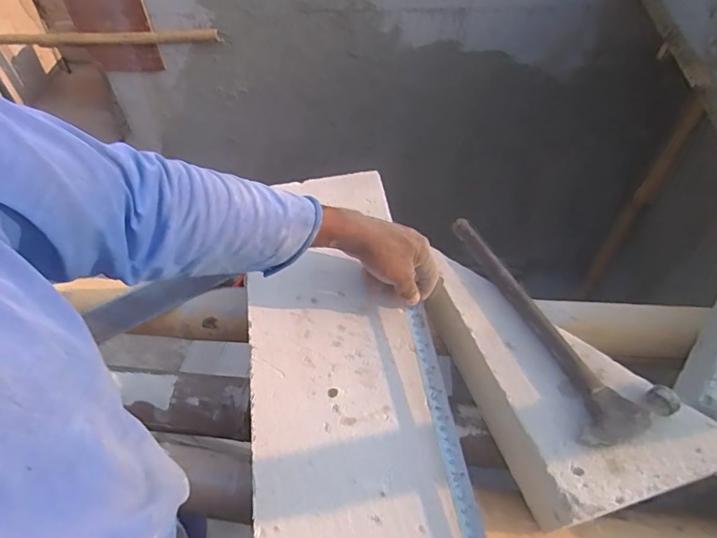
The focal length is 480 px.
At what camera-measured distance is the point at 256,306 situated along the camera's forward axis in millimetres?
575

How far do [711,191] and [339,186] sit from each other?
1.690 m

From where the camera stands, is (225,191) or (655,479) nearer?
(225,191)

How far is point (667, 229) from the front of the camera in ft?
6.521

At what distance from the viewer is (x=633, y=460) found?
1.589ft

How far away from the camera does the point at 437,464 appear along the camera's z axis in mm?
472

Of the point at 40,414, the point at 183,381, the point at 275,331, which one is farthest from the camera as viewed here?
the point at 183,381

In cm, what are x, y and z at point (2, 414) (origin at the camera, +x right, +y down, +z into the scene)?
(-13.6, 5.5, 17.4)

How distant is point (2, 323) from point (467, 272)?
0.496 metres

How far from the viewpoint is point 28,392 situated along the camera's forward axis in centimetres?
19.0

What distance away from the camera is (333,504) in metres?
0.458

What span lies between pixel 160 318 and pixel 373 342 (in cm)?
33.5

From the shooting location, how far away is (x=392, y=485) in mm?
466

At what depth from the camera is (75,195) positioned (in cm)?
28.9

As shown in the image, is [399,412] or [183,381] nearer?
[399,412]

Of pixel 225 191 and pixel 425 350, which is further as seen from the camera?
pixel 425 350

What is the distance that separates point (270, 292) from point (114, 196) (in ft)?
0.932

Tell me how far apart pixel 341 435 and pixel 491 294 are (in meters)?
0.237

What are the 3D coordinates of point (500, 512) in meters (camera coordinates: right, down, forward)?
(0.148, 0.260, 0.552)

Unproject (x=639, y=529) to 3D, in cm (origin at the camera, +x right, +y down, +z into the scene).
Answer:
(28.5, 26.7, 54.7)

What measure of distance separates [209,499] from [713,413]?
1.762ft

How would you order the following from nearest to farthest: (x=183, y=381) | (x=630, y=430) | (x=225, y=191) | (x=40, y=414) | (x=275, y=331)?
(x=40, y=414) → (x=225, y=191) → (x=630, y=430) → (x=275, y=331) → (x=183, y=381)

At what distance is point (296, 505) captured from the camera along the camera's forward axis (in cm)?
45.6
